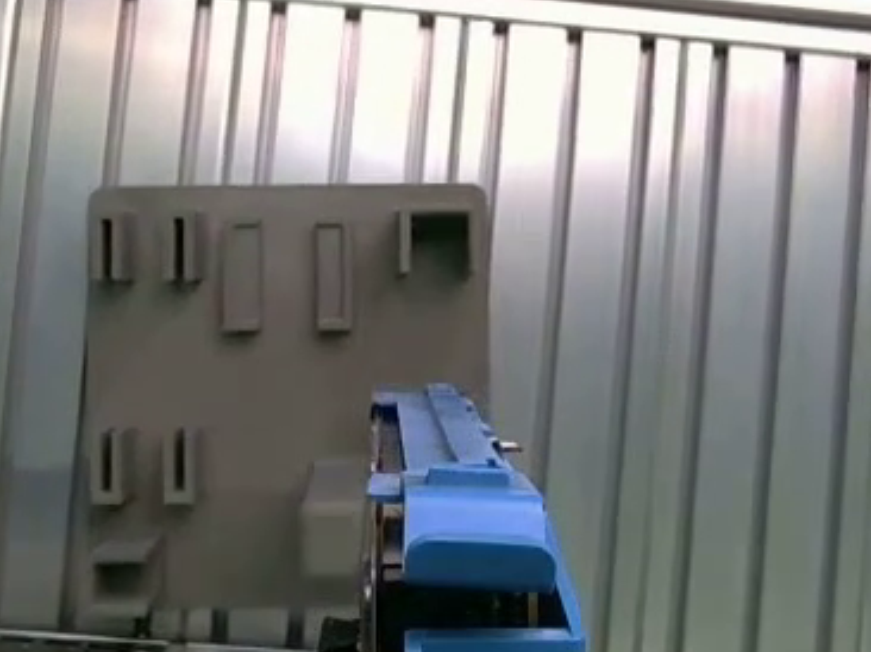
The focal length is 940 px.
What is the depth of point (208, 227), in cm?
48.3
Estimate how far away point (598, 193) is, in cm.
50.1
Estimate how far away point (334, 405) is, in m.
0.484
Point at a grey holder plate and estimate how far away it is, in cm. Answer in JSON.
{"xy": [272, 370], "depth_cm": 48.4}
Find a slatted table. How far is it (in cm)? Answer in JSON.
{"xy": [769, 396], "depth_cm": 49.9}
